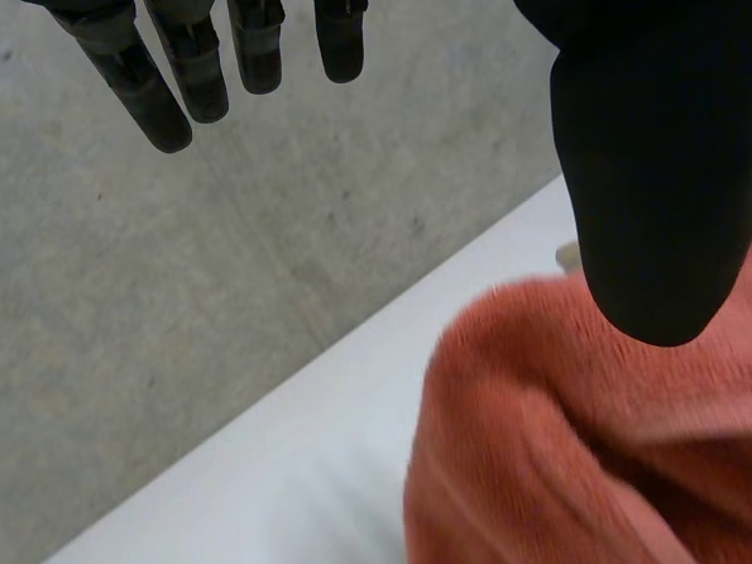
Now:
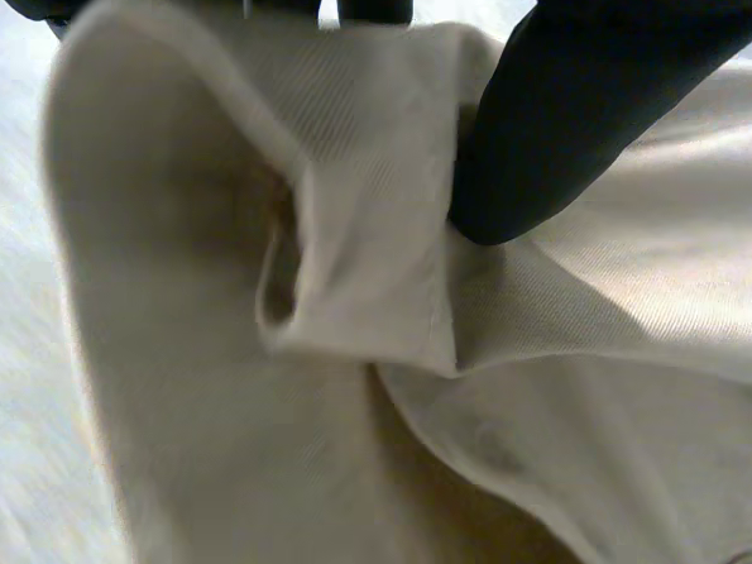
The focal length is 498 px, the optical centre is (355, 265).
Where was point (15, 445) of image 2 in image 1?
out of view
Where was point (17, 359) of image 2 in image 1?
out of view
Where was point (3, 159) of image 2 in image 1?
out of view
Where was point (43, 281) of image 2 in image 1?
out of view
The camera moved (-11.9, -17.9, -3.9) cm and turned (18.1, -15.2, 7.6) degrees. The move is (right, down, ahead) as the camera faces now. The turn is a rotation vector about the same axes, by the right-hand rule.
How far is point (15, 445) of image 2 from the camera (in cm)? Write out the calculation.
In image 1: out of view, so can't triangulate
Depth by eye ~ 64.1 cm
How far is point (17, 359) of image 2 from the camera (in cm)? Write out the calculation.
In image 1: out of view, so can't triangulate
Depth by eye ~ 66.8 cm
